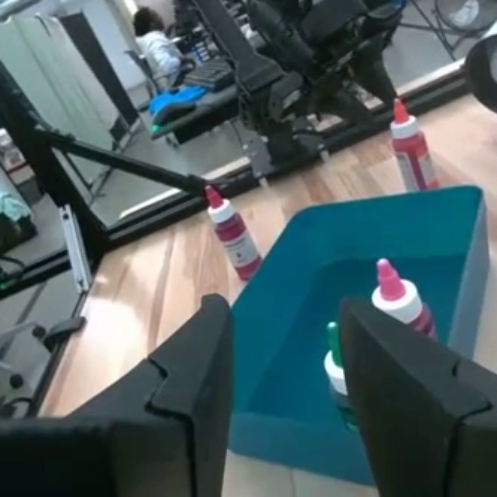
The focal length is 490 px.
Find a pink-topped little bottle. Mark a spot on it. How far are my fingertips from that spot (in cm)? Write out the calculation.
Where the fingertips would meet: pixel (287, 314), depth ≈ 10.9 cm
Pink-topped little bottle: pixel (396, 300), depth ≈ 28.9 cm
Forward = object depth − fingertip depth = 28.9 − 10.9 = 18.0 cm
Right of the fingertips ≈ 8.2 cm
Down from the fingertips ≈ 2.3 cm
Distance = √(forward² + right² + down²) = √(18.0² + 8.2² + 2.3²) = 19.9 cm
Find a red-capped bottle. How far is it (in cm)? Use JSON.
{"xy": [233, 235], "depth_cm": 54.6}
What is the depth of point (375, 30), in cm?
53.9
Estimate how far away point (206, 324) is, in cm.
8.9
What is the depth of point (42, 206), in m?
5.10
